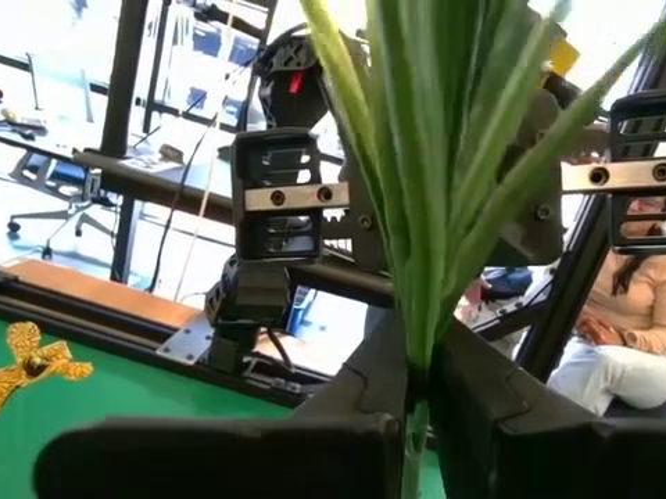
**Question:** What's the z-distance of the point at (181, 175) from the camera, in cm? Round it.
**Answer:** 91

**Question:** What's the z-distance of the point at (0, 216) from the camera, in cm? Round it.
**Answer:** 281

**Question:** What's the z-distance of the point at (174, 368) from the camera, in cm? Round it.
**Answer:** 59

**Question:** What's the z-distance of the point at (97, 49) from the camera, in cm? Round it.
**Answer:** 313

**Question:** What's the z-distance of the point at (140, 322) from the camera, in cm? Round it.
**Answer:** 64

